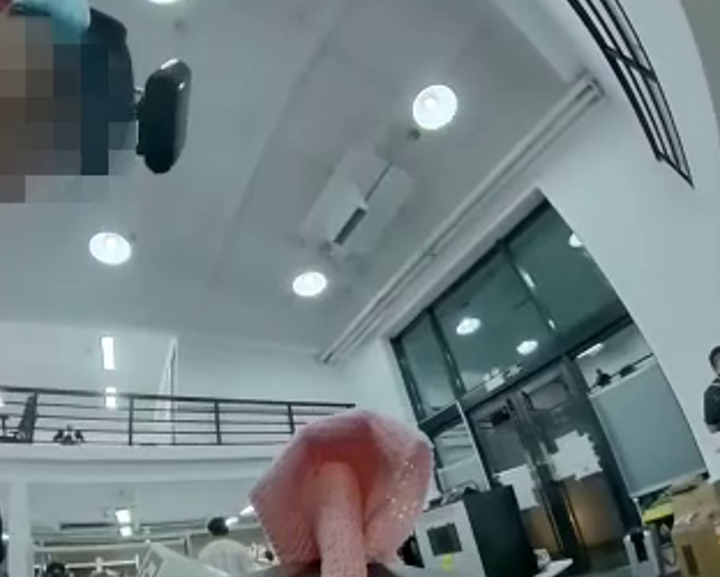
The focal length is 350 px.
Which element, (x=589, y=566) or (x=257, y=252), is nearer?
(x=589, y=566)

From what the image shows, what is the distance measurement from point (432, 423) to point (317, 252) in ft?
11.388

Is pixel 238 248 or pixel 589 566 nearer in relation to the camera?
pixel 589 566

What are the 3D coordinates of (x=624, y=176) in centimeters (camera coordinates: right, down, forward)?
(297.3, -143.5, 356.1)

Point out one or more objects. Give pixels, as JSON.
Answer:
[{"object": "cloth", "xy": [342, 552]}]

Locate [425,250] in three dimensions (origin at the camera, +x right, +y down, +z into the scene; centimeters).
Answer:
(98.1, -58.6, 531.1)

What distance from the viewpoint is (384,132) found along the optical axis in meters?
4.891

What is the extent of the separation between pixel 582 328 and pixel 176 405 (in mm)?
5809

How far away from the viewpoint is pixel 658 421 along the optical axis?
2920 millimetres

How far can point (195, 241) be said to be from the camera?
5317 millimetres

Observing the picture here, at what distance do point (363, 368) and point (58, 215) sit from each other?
5.650 m

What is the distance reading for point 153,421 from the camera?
4.182m

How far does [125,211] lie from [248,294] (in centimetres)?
253.3

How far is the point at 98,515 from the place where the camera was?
3.492 metres

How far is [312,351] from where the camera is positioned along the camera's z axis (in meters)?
7.135

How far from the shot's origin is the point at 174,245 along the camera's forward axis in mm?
5234

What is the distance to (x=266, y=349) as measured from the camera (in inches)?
257.68

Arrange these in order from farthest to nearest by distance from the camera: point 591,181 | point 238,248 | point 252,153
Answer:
point 238,248 > point 252,153 > point 591,181
